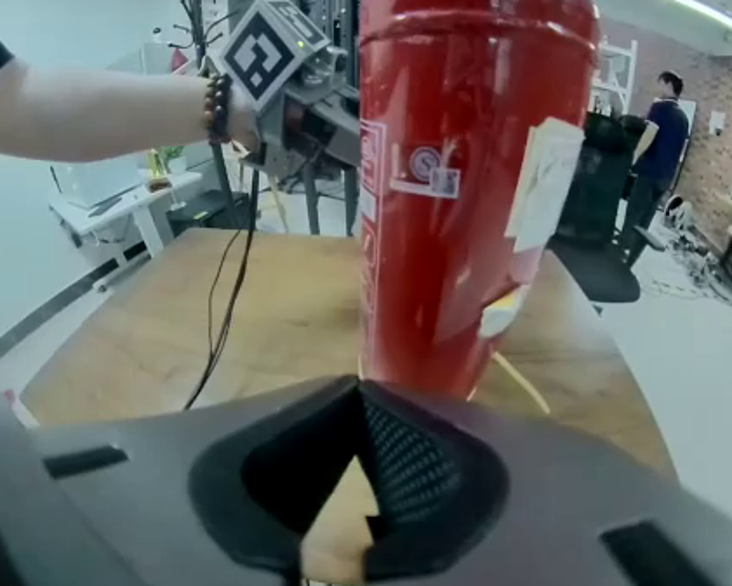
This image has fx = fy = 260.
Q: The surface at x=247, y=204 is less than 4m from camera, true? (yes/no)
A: Yes.
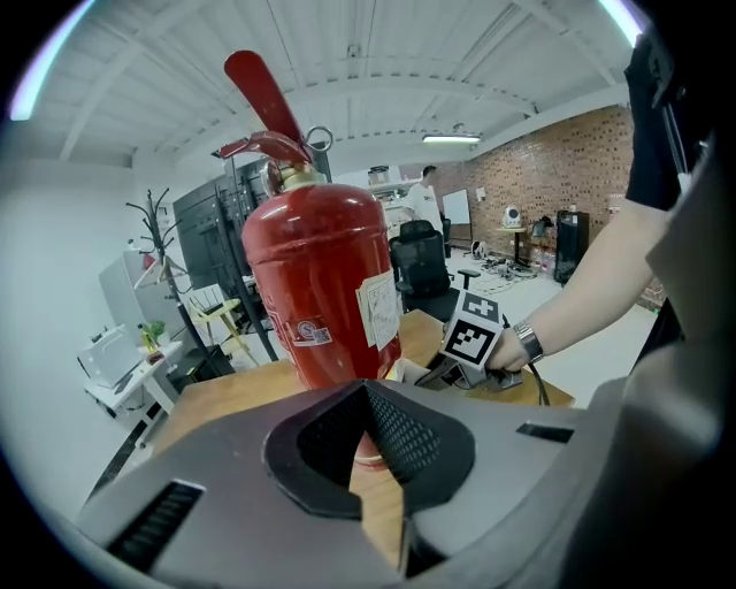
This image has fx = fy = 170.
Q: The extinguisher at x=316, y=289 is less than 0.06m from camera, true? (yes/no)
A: No.
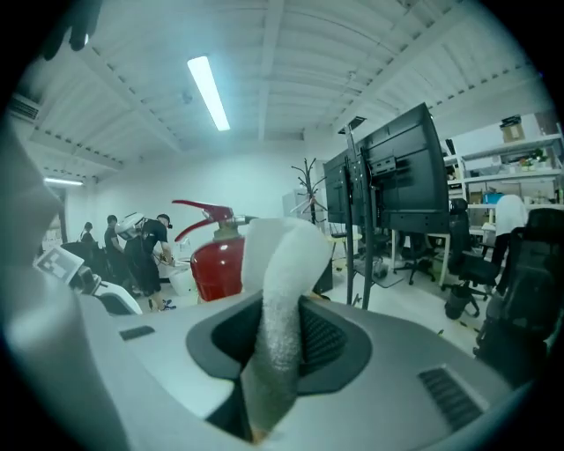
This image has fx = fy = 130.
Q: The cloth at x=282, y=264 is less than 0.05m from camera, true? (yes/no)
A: No.
